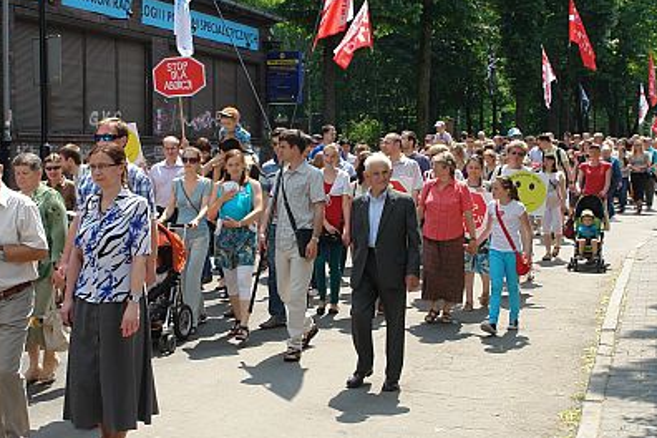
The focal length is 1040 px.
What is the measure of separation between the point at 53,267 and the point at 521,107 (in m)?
38.6

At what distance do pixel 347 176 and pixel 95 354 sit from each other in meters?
6.88

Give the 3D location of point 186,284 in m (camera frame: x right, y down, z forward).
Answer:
(-1.42, 0.65, 10.40)

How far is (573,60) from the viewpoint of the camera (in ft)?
143

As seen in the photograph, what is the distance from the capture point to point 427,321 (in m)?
11.3

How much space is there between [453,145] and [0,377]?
10455 millimetres

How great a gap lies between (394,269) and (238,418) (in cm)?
182

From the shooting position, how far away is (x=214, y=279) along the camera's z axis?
1500 cm

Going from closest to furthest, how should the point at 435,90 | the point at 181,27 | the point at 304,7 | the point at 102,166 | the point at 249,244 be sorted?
the point at 102,166 < the point at 249,244 < the point at 181,27 < the point at 304,7 < the point at 435,90

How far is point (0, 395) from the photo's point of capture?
6360 millimetres

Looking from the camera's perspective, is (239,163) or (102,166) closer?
(102,166)

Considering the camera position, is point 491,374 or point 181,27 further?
point 181,27

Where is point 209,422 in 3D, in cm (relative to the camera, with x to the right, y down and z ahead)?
(-82, 140, 722)

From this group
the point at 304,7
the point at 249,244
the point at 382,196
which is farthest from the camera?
the point at 304,7

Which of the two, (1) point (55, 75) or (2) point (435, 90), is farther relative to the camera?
(2) point (435, 90)

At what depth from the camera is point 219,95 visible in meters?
28.0

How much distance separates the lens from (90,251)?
6.04 m

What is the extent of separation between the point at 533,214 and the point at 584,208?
0.97 meters

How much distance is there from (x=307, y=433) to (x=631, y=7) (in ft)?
140

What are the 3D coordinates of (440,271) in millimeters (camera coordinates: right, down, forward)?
(1174, 547, 10996)

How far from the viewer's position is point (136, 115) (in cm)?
2378

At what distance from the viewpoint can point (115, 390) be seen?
19.5 ft

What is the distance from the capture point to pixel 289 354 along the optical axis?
9239mm
